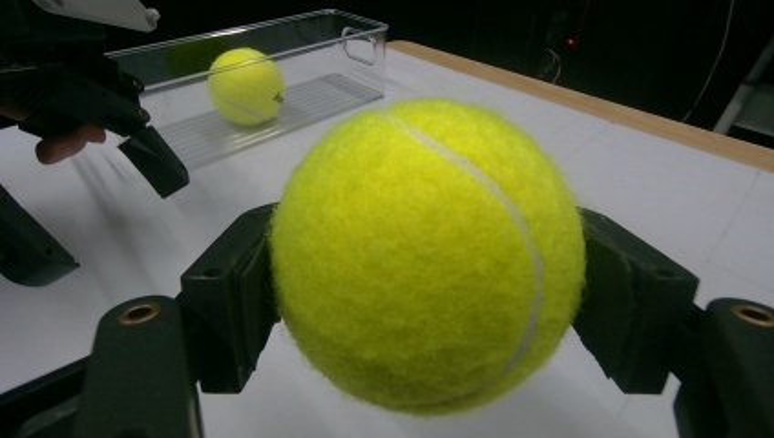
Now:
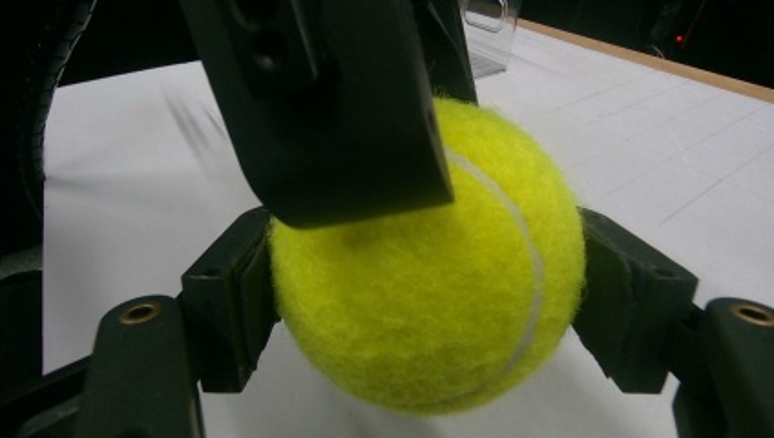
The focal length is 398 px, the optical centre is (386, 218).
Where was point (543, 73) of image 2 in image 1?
[415, 98]
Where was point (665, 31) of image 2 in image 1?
[557, 36]
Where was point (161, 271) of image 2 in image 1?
[65, 309]
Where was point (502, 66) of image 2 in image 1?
[380, 93]
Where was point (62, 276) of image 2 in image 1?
out of view
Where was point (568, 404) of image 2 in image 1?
hidden
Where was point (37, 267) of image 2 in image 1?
out of view
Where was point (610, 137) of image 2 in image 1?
hidden
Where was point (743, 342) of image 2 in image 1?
on the gripper
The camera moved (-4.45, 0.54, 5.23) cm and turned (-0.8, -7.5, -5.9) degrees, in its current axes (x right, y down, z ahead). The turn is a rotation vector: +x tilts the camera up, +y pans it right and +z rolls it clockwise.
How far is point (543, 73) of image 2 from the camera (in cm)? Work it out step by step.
Match in image 1: (415, 98)
Lens distortion: small
Without the rotation = (415, 98) rotated by (0.8, 7.5, 5.9) degrees = (481, 96)
Disparity in x = 481 − 543 = -62 px
Pixels from centre = 481 − 386 = 95 px
Depth = (focal length × move right − pixels from centre × move ahead) / disparity = (398 × (-4.45) − 95 × 5.23) / (-62) = (-1771.1 − 496.85) / (-62) = -2267.95 / (-62) = 36.6 cm
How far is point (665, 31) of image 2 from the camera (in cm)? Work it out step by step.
Match in image 1: (557, 36)
Lens distortion: small
Without the rotation = (557, 36) rotated by (0.8, 7.5, 5.9) degrees = (644, 39)
Disparity in x = 644 − 665 = -21 px
Pixels from centre = 644 − 386 = 258 px
Depth = (focal length × move right − pixels from centre × move ahead) / disparity = (398 × (-4.45) − 258 × 5.23) / (-21) = (-1771.1 − 1349.34) / (-21) = -3120.44 / (-21) = 148.6 cm
